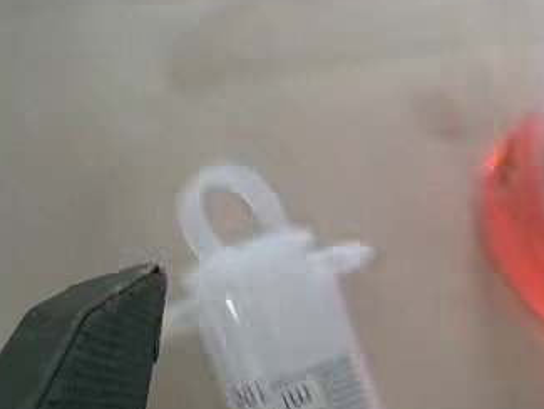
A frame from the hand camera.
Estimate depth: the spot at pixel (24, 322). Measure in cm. Looks like 7.8 centimeters.
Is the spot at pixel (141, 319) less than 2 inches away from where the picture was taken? no
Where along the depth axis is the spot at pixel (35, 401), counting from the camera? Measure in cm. Somewhere near 6.3 centimeters.
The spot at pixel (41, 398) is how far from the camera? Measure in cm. The depth is 6.3 centimeters.
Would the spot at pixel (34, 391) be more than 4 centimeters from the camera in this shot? yes
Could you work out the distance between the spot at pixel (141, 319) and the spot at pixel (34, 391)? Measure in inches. Roughly 1.1 inches in a straight line.
